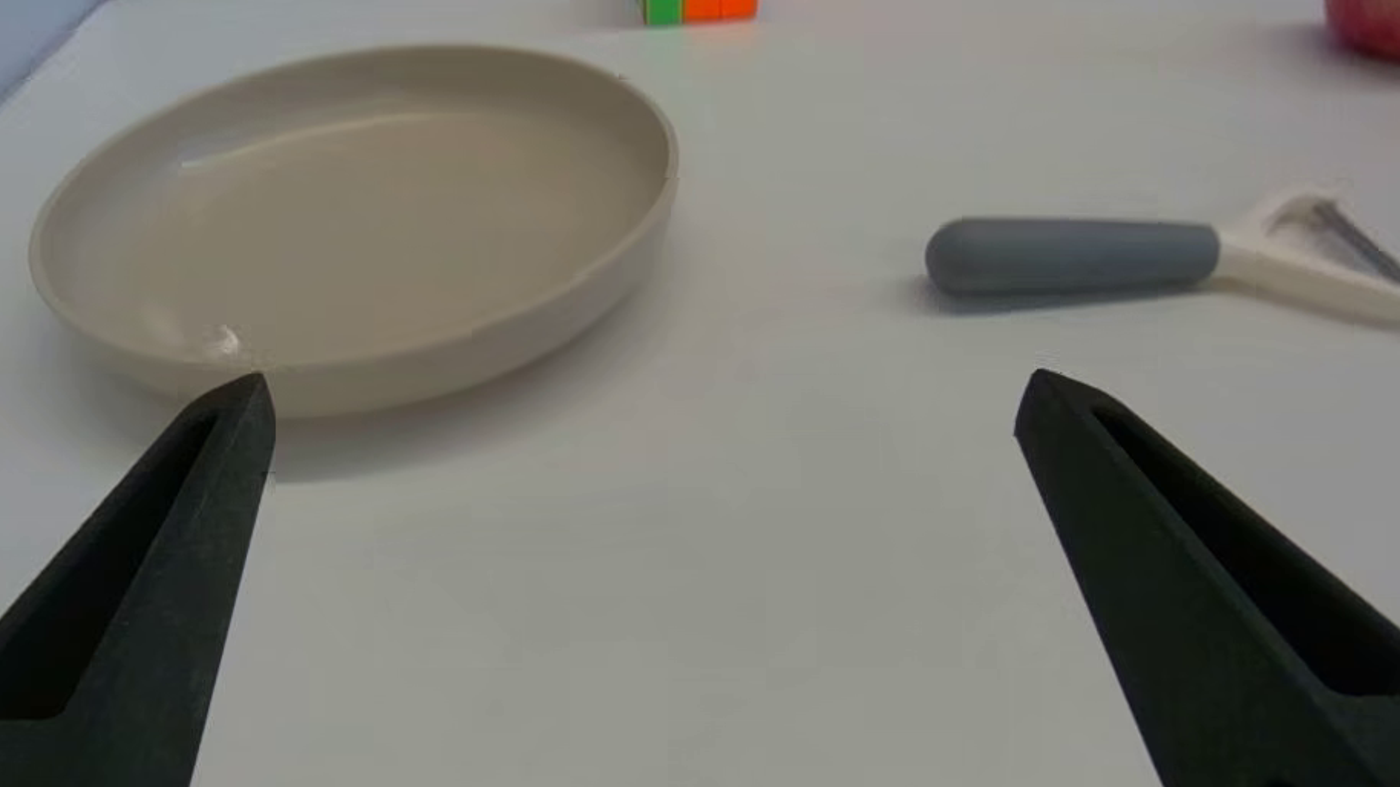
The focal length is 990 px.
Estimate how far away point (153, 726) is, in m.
0.082
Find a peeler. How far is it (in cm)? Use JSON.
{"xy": [1002, 256], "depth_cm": 29.4}
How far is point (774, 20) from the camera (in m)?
0.485
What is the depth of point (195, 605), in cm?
9.3
